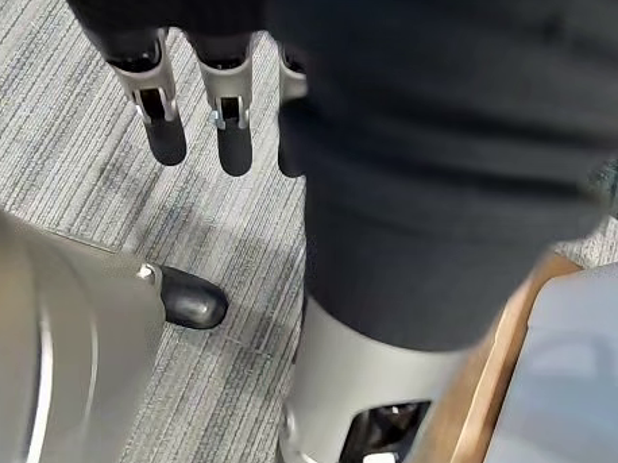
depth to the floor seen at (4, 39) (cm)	57.5
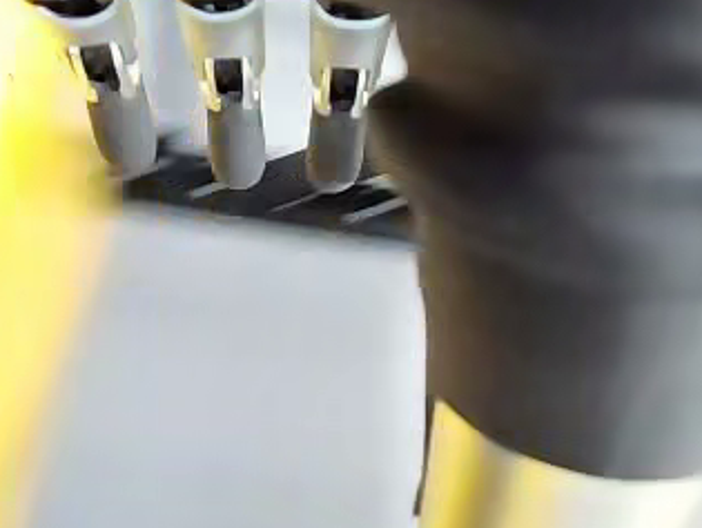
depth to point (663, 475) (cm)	8.0
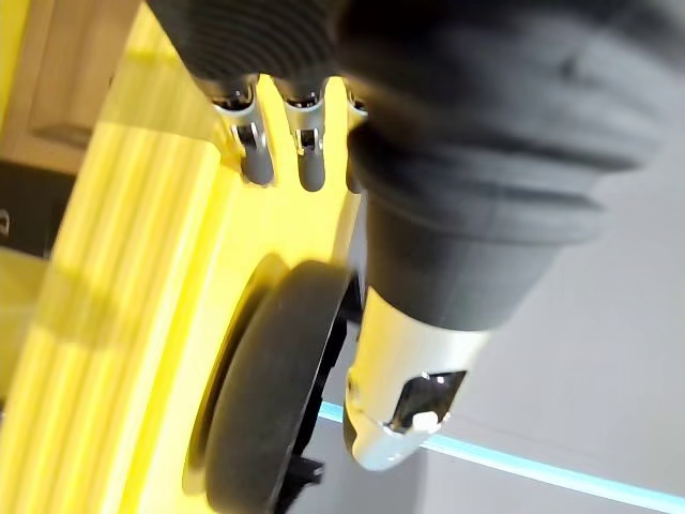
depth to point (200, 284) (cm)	12.0
